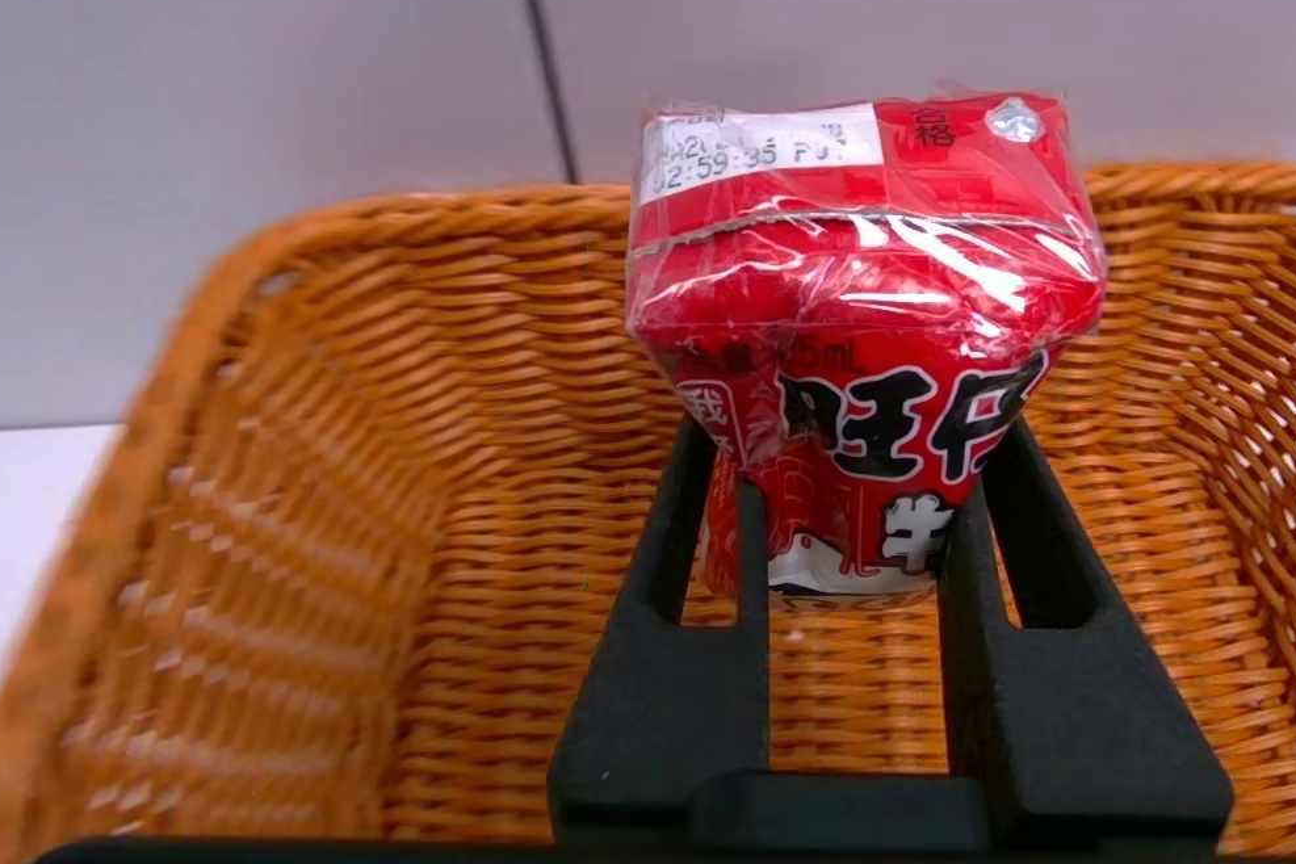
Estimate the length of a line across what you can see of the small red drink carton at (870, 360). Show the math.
True size ≈ 5.8 cm
Edges: (857, 104), (882, 595)
Size in pixels = √((882 − 857)² + (595 − 104)²) = 492 px
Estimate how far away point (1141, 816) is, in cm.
6.2
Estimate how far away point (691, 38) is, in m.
0.19
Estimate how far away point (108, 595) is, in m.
0.16
